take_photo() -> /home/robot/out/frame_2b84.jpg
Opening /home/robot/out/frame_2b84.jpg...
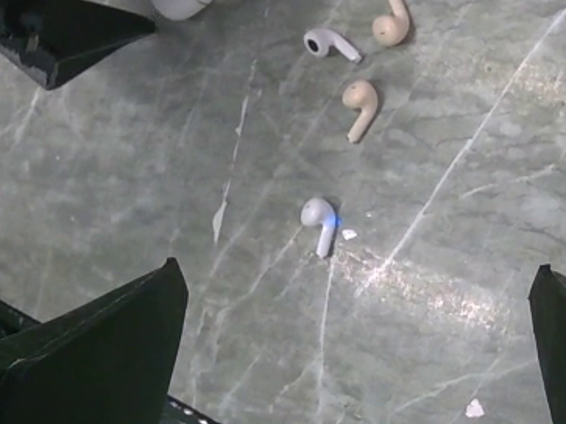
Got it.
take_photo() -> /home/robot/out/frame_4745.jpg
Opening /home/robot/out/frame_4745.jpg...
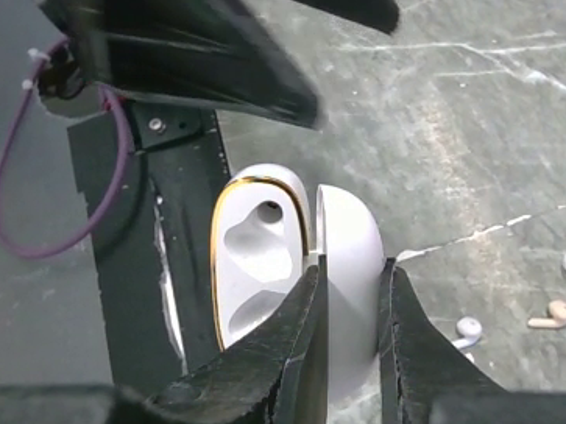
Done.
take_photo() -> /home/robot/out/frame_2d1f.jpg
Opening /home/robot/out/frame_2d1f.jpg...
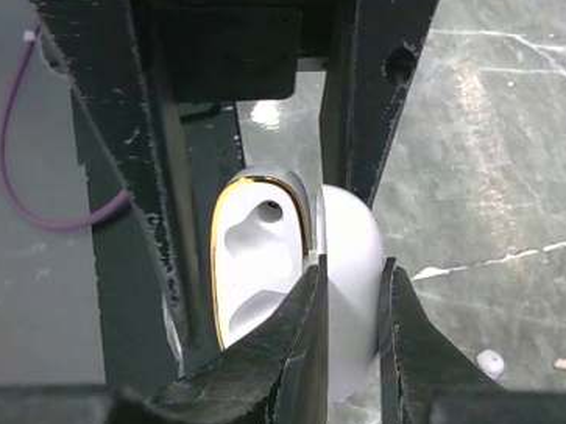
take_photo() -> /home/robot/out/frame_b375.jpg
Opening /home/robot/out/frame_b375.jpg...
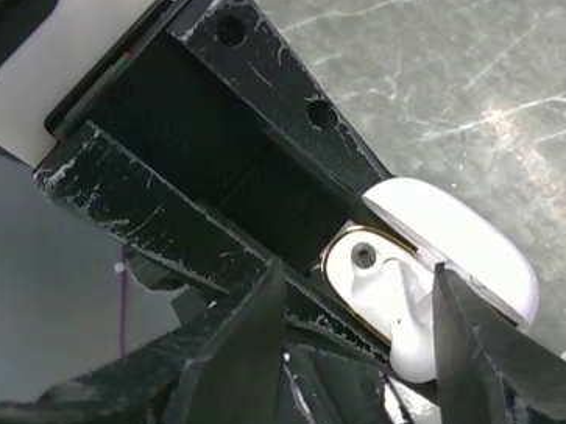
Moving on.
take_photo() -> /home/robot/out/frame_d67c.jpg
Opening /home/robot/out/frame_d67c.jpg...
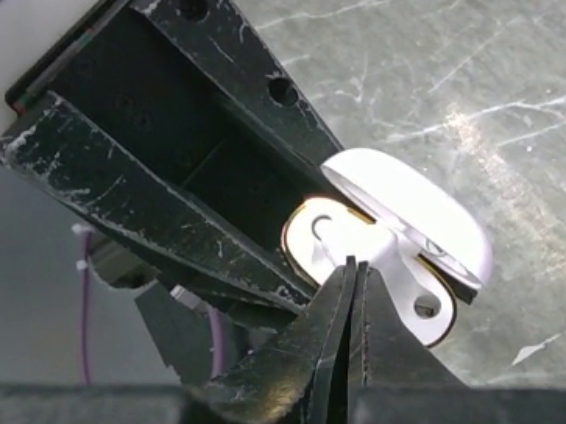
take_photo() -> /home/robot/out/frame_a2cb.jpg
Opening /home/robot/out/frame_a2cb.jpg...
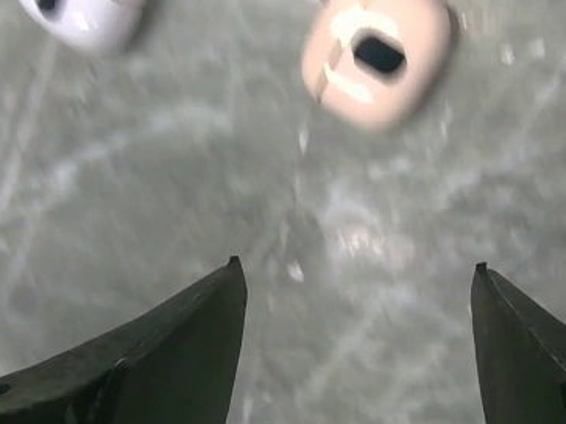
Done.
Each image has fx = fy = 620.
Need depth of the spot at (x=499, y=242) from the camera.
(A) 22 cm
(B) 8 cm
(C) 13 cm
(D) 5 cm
(A) 22 cm
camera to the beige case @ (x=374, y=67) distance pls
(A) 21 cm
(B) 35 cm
(A) 21 cm
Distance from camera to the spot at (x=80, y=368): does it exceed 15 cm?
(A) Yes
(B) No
(B) No
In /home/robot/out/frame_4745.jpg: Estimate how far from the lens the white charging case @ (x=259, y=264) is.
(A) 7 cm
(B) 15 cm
(B) 15 cm
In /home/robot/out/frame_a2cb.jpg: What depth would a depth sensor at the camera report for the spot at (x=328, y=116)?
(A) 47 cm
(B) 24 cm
(B) 24 cm
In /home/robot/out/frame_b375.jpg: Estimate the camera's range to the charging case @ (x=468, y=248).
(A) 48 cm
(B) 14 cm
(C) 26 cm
(B) 14 cm
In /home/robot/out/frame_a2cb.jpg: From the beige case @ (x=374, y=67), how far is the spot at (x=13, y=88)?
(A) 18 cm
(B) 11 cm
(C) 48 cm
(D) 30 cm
(A) 18 cm
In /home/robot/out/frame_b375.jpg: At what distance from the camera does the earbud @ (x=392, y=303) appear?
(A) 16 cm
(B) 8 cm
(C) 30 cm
(A) 16 cm
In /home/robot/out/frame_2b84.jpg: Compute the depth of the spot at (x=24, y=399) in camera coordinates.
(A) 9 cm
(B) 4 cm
(A) 9 cm
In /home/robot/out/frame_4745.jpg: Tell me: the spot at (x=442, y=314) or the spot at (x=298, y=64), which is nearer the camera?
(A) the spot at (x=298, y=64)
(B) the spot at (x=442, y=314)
(B) the spot at (x=442, y=314)
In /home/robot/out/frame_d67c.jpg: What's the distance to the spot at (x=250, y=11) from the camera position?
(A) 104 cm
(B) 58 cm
(B) 58 cm
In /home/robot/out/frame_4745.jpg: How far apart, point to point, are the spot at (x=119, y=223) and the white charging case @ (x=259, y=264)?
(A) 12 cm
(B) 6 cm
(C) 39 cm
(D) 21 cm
(C) 39 cm
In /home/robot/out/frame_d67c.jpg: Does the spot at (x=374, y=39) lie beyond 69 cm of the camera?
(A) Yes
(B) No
(B) No
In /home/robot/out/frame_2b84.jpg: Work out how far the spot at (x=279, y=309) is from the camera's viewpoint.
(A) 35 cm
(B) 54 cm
(A) 35 cm
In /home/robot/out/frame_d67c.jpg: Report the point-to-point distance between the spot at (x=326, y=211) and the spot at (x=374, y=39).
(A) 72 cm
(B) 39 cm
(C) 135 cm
(B) 39 cm
